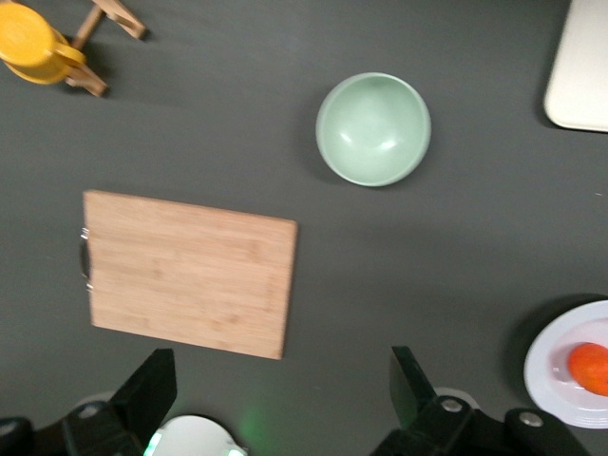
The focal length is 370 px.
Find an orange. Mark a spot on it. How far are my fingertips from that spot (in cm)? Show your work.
Where the fingertips would meet: pixel (283, 371), depth ≈ 16.4 cm
Orange: pixel (591, 368), depth ≈ 51.9 cm
Ahead = object depth - fingertip depth = 51.9 - 16.4 = 35.5 cm
Right of the fingertips ≈ 41.4 cm
Down from the fingertips ≈ 13.1 cm
Total distance = sqrt(ahead^2 + right^2 + down^2) = sqrt(35.5^2 + 41.4^2 + 13.1^2) = 56.1 cm
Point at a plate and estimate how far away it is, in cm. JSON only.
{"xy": [556, 370], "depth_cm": 55.6}
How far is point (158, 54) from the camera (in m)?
0.507
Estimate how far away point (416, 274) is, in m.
0.557
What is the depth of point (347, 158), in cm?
49.8
